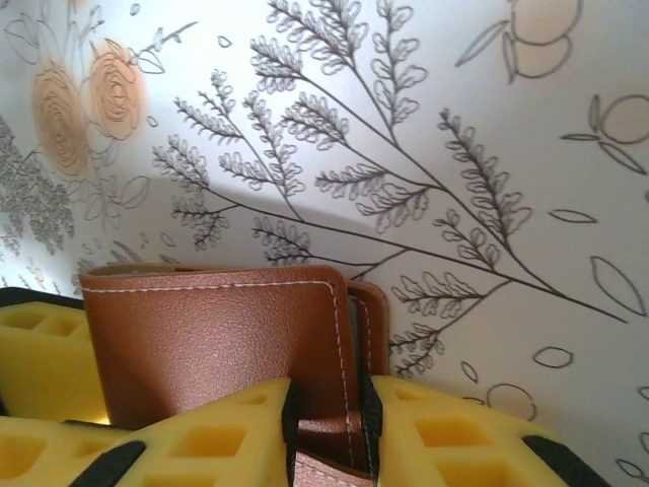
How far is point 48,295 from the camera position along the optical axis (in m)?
0.136

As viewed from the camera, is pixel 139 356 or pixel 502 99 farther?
pixel 139 356

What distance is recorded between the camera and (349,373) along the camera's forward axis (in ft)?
0.289

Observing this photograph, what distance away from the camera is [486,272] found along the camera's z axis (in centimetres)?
7.5

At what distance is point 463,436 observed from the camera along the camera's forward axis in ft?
0.232

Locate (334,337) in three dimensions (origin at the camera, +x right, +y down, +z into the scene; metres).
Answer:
(0.001, 0.020, 0.086)

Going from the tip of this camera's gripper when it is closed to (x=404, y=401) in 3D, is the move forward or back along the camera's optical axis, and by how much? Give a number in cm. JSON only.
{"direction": "back", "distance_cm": 1.8}

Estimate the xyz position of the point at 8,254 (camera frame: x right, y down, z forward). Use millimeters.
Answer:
(-176, 6, 216)

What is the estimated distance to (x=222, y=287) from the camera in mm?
89

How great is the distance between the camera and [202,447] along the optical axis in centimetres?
7.0

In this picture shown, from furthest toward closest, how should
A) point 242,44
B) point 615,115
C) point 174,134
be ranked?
point 174,134, point 242,44, point 615,115

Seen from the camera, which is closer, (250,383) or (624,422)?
(624,422)

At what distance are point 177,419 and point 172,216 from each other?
0.071 meters

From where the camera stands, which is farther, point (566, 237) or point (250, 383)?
point (250, 383)

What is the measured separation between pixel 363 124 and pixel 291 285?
3.7 cm

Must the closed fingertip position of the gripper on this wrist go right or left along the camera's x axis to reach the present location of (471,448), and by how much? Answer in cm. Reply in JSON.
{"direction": "right", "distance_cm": 2.1}

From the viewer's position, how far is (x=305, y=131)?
8.9 cm

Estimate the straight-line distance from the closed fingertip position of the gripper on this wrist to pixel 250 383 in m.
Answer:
0.020

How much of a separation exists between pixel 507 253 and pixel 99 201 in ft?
0.463

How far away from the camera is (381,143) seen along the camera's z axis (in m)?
0.080

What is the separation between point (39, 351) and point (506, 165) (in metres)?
0.133

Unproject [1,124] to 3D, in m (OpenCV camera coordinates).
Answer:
(-0.147, -0.054, 0.177)

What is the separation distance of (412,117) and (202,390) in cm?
8.1

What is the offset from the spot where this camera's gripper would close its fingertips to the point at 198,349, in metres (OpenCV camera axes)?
(-0.033, -0.010, 0.003)

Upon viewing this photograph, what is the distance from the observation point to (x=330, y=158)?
0.087 metres

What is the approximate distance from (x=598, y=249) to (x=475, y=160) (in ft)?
0.081

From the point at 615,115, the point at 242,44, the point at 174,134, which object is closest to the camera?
the point at 615,115
